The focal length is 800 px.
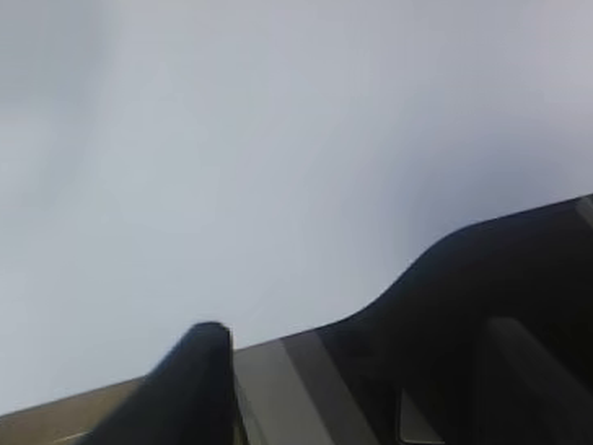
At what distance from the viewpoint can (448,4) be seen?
0.287 metres

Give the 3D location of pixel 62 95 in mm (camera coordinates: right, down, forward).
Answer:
(-78, -43, 272)

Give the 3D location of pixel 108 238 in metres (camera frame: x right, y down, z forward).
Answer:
(-0.066, 0.005, 0.287)

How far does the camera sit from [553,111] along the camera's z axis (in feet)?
1.005

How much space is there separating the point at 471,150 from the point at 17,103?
0.164 meters

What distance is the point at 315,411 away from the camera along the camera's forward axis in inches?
29.43

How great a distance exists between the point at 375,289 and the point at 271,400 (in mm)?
566

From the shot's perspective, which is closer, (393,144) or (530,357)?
(530,357)

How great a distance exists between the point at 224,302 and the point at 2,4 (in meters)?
0.127

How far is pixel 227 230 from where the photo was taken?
294 millimetres

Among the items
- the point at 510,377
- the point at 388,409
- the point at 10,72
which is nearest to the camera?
the point at 510,377

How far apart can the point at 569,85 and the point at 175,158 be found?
0.153 m

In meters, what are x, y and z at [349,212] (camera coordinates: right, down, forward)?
(0.020, -0.004, 0.301)

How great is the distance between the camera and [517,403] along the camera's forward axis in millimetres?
97

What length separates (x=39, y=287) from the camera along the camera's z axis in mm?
287

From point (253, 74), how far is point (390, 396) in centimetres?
48.4

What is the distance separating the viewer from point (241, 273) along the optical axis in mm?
299

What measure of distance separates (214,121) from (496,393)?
0.194 m

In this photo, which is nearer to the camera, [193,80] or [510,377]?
[510,377]

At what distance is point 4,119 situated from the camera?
270 millimetres

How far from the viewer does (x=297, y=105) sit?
0.287 meters

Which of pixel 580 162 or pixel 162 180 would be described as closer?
pixel 162 180

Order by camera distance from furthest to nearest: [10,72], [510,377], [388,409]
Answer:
[388,409] → [10,72] → [510,377]
